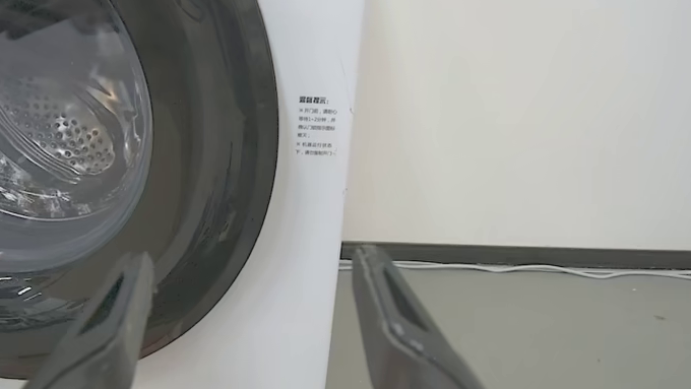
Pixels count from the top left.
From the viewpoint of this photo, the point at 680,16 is 31 inches away.
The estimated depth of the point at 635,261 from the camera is 40 inches.
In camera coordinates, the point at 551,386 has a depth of 30 inches.
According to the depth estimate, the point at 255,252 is 16 inches from the camera.
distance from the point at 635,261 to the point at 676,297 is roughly 3 inches
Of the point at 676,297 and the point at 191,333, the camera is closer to the point at 191,333.
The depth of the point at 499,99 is 32 inches.
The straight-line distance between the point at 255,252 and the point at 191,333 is 4 inches.
